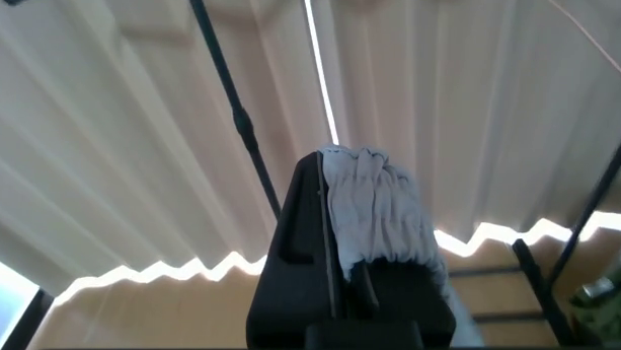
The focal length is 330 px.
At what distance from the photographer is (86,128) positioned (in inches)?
34.18

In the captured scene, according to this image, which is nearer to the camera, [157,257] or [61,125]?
[61,125]

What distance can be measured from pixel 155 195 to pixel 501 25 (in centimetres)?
103.2

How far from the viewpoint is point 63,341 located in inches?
50.35

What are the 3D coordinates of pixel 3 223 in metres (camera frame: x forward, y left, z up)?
(1.160, 1.106, -0.176)

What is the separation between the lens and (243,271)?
1327mm

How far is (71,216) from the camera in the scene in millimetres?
1136

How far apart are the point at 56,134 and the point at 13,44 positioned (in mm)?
250

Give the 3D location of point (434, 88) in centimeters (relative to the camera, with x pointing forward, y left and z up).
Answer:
(78.2, -29.2, 20.4)

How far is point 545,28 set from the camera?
680mm

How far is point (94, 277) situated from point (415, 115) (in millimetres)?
1492

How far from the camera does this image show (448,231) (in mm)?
1170

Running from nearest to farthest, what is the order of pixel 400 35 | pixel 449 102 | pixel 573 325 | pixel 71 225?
pixel 400 35
pixel 449 102
pixel 573 325
pixel 71 225

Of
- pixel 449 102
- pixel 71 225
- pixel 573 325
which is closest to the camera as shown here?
pixel 449 102

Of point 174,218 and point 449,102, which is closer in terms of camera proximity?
point 449,102

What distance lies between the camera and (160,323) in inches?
48.83

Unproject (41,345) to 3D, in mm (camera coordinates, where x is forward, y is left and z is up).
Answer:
(1304, 1091, -691)

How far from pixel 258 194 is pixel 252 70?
430 mm

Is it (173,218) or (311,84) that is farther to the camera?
(173,218)

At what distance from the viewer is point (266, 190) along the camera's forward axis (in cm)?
75.8

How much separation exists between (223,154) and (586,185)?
108.1cm

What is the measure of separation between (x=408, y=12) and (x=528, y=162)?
1.913 feet

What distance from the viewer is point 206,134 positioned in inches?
34.67
